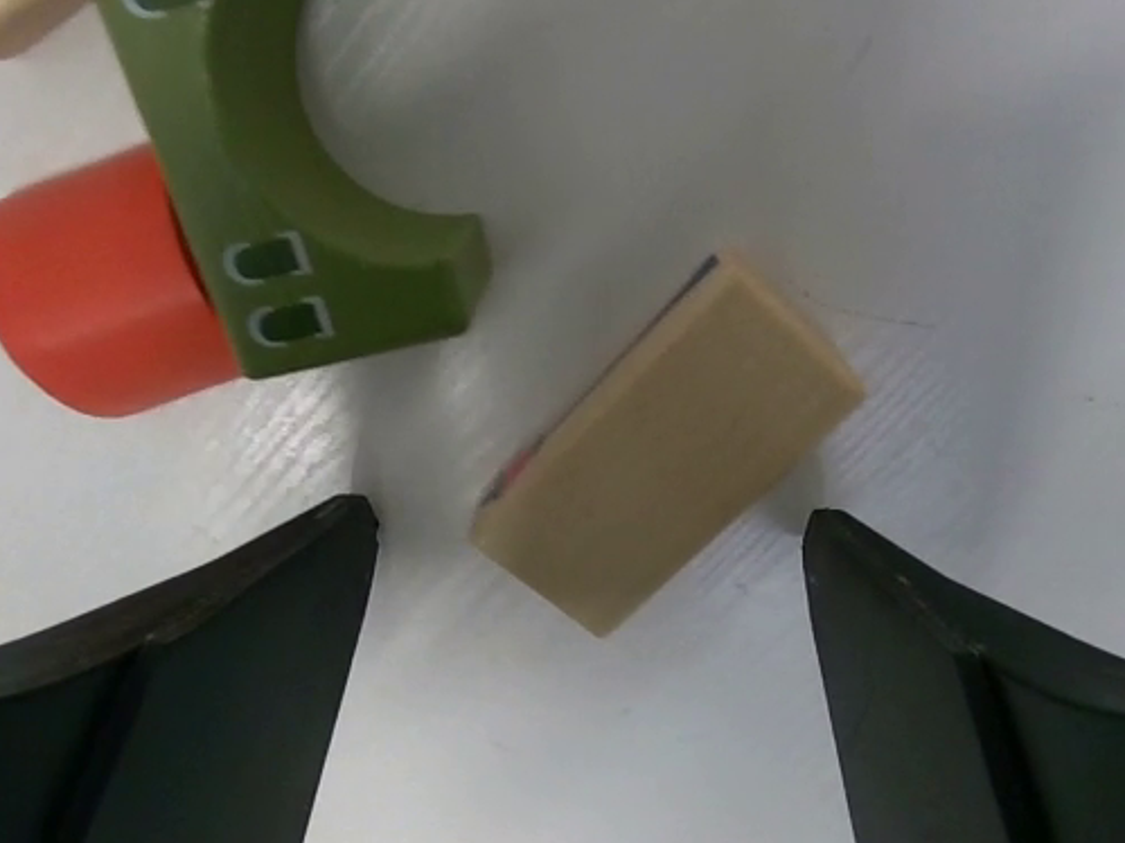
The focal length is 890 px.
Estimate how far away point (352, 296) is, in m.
0.107
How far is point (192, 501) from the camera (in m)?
0.150
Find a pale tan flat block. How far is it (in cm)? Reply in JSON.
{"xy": [666, 438], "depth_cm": 13.2}
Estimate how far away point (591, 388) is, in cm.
14.4
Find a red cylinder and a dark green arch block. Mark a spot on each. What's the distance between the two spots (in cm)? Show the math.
Red cylinder: pixel (91, 280), depth ≈ 11.8 cm
Dark green arch block: pixel (271, 122), depth ≈ 11.1 cm
Difference in the image plane ≈ 3.3 cm
Depth difference = 11.8 - 11.1 = 0.7 cm
Straight-line distance = √(difference in the image plane² + depth difference²) = √(3.3² + 0.7²) = 3.4 cm
